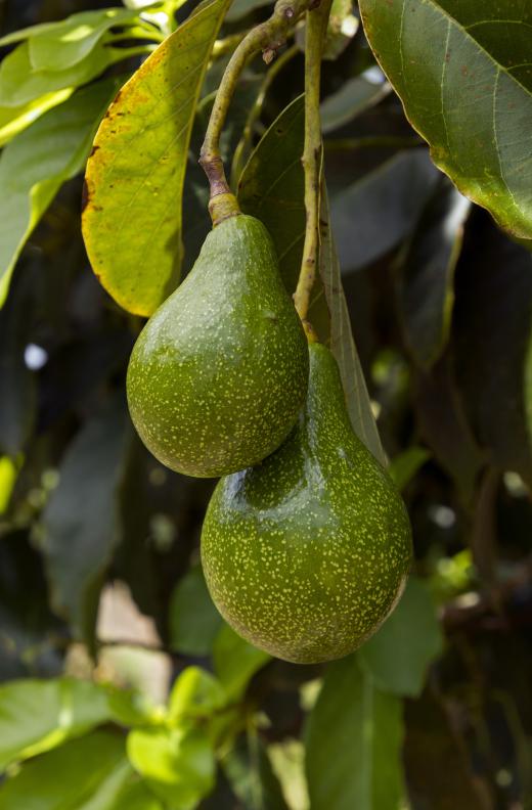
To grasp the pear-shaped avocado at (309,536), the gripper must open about 80 millimetres.
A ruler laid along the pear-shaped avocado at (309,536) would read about 120 millimetres.
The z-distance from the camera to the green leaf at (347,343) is 611 millimetres.
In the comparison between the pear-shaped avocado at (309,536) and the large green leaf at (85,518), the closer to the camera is the pear-shaped avocado.
